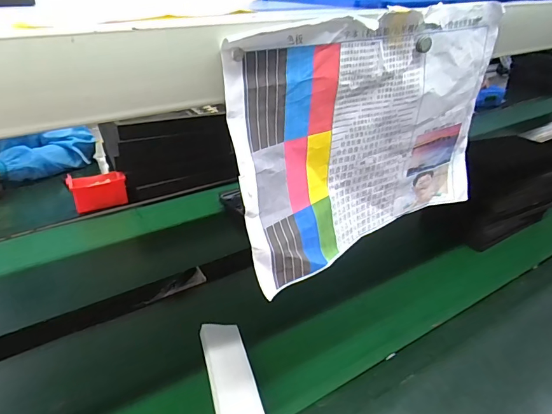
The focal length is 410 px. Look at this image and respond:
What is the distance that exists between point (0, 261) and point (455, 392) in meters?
0.84

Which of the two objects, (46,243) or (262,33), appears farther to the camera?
(46,243)

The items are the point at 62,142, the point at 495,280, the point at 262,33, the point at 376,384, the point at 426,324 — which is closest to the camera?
the point at 262,33

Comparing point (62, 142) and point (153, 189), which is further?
point (62, 142)

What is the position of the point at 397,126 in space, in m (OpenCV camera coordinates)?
(0.110, -0.073, 0.366)

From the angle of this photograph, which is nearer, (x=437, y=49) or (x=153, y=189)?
(x=437, y=49)

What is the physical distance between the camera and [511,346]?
2.000ft

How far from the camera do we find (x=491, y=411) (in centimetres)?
51.7

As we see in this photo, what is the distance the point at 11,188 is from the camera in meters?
1.07

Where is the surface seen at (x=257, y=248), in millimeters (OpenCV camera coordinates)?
(-14, 31, 310)

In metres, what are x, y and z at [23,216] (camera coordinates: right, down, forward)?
(-0.677, 0.025, 1.097)

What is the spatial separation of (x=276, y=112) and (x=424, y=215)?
77.6 cm

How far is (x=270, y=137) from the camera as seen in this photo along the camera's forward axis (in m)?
0.30

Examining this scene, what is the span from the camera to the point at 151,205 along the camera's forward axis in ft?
3.29

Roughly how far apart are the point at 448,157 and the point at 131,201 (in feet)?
2.55

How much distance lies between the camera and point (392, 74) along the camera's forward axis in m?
0.33

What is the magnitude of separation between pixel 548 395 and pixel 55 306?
0.82 m

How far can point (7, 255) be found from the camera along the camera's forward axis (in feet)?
2.71

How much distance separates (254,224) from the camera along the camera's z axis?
1.001 ft

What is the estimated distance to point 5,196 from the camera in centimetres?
106.8

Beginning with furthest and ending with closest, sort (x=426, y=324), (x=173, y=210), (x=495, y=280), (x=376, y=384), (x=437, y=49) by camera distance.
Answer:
(x=173, y=210), (x=495, y=280), (x=426, y=324), (x=376, y=384), (x=437, y=49)

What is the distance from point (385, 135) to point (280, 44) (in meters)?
0.14

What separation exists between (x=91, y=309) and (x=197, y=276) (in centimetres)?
18.3
